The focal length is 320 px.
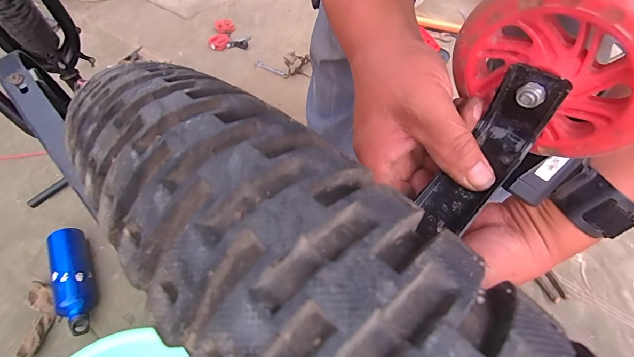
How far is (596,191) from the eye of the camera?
23.6cm

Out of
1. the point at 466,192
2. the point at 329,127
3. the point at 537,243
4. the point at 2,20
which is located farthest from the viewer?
the point at 329,127

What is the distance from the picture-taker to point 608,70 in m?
0.158

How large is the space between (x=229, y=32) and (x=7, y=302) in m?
1.109

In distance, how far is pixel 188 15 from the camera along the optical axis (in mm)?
1440

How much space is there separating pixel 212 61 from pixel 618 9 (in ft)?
4.123

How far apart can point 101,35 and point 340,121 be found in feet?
4.205

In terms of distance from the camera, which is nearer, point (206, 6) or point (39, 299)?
point (39, 299)

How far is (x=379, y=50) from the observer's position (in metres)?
0.206

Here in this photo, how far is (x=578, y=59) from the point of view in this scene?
0.542 ft

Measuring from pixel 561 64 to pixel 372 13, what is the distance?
0.367ft

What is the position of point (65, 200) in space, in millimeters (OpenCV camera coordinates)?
(-679, 60, 868)

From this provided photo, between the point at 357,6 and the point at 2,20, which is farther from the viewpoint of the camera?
the point at 2,20

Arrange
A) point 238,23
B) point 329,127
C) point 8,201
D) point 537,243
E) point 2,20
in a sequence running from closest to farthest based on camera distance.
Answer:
point 537,243 → point 2,20 → point 329,127 → point 8,201 → point 238,23

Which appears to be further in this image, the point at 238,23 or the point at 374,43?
the point at 238,23

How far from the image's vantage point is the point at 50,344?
2.139 ft

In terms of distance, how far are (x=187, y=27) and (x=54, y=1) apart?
0.850 meters

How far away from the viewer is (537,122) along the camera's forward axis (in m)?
0.183

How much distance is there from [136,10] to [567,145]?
1.804 metres

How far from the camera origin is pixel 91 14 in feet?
4.724

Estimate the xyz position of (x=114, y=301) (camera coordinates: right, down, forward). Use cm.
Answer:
(-43.6, 26.4, 69.3)

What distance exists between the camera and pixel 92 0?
148.0cm

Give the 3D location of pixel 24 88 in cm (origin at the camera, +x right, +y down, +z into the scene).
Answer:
(-25.4, -7.8, 27.9)
